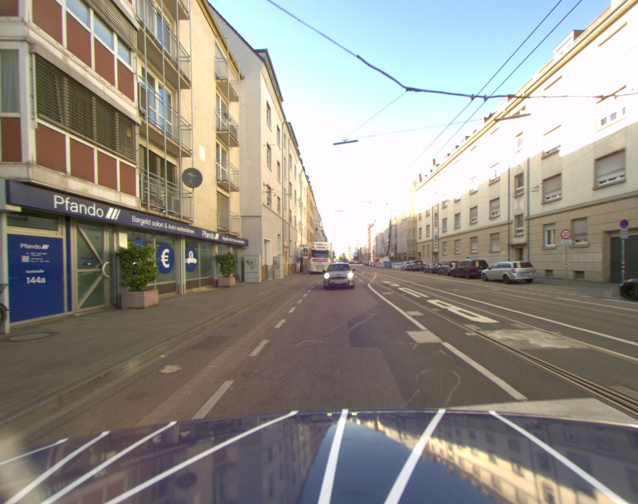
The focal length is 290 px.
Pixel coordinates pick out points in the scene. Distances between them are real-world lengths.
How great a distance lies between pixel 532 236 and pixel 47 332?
86.2ft

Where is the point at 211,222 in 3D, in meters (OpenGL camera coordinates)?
(-5.45, 1.47, -15.54)

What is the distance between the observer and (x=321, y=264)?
33.4 metres

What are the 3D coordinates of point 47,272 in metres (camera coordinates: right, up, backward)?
(-6.08, -0.48, -7.10)

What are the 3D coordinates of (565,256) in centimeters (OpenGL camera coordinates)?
(1620, -31, -1722)

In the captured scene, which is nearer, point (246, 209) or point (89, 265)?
point (89, 265)

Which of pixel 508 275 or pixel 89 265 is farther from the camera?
pixel 508 275

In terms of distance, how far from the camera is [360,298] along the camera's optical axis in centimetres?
1256

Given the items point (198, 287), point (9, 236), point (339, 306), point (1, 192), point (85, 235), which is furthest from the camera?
point (198, 287)

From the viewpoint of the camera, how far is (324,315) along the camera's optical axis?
8.83 meters

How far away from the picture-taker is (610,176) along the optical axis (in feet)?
47.6

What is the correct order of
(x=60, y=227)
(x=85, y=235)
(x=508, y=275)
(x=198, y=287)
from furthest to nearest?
(x=508, y=275) → (x=198, y=287) → (x=85, y=235) → (x=60, y=227)

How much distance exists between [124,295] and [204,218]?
20.8 feet

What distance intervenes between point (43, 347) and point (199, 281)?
8678mm

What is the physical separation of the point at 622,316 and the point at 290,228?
2731 centimetres

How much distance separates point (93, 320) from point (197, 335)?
347cm

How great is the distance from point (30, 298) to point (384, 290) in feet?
41.9

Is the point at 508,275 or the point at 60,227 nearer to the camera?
the point at 60,227

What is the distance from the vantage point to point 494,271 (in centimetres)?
1902

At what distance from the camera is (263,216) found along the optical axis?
20.7 m

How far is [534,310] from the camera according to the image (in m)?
8.27

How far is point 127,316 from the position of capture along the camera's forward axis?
842 cm

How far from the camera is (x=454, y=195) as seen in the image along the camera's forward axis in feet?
115
